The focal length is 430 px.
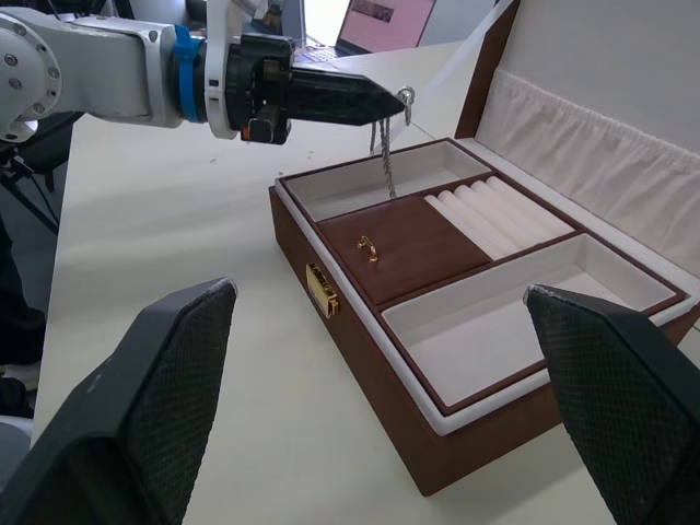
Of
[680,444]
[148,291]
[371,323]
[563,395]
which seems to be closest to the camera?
[680,444]

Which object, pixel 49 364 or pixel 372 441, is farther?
pixel 49 364

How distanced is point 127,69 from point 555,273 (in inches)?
11.47

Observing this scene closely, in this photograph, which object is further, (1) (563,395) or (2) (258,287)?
(2) (258,287)

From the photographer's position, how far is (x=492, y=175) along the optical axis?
12.64 inches

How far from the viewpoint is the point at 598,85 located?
27.8 cm

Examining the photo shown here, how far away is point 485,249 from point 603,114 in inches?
5.00

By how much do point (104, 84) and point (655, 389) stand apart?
0.302 m

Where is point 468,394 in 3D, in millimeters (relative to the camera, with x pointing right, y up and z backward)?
(55, -62, -198)

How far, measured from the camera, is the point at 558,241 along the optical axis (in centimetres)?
25.8

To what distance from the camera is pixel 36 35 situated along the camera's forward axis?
0.234 metres

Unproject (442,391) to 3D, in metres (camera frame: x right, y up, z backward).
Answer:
(0.044, -0.061, -0.201)

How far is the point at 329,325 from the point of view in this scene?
270 mm

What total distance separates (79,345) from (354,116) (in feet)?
0.770

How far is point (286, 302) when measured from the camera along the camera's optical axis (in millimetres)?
301

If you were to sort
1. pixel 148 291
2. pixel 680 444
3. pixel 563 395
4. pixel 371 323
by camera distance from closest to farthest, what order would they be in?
1. pixel 680 444
2. pixel 563 395
3. pixel 371 323
4. pixel 148 291

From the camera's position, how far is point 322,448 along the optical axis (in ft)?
0.722

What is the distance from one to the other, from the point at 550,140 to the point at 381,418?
233mm

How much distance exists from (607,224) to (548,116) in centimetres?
9.1

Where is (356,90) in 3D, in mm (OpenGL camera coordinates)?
(4, 110, -271)

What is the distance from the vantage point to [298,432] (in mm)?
227

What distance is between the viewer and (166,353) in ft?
0.214
